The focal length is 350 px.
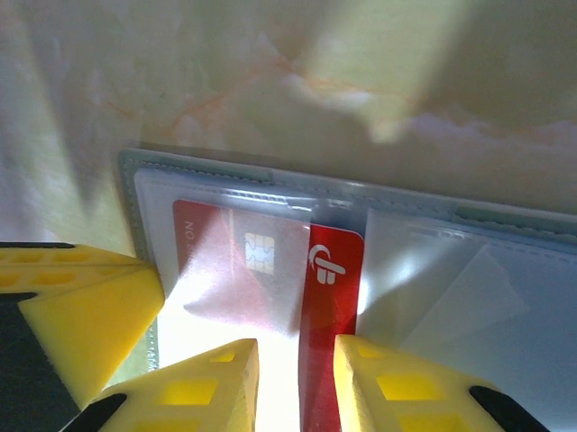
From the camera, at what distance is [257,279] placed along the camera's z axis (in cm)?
9.7

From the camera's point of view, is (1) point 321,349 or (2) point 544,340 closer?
(2) point 544,340

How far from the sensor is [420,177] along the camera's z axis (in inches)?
2.96

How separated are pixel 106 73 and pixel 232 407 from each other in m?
0.104

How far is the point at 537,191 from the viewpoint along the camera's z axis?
6.6 cm

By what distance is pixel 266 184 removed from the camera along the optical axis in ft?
0.297

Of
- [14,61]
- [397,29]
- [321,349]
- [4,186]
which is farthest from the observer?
[4,186]

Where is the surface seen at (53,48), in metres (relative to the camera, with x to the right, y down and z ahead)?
(-0.080, -0.057, 0.116)

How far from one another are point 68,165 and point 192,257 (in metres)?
0.071

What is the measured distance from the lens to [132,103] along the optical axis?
4.25 inches

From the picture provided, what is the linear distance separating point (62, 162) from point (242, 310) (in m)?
0.095

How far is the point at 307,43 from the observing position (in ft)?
0.252

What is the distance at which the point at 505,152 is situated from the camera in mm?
66

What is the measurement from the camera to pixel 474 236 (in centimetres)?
6.9

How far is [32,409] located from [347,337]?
8.3cm

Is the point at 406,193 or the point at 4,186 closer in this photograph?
the point at 406,193

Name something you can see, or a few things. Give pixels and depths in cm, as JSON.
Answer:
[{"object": "card holder", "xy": [505, 271], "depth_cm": 6.9}]

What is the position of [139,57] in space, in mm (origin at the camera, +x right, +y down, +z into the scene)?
(-44, -46, 100)
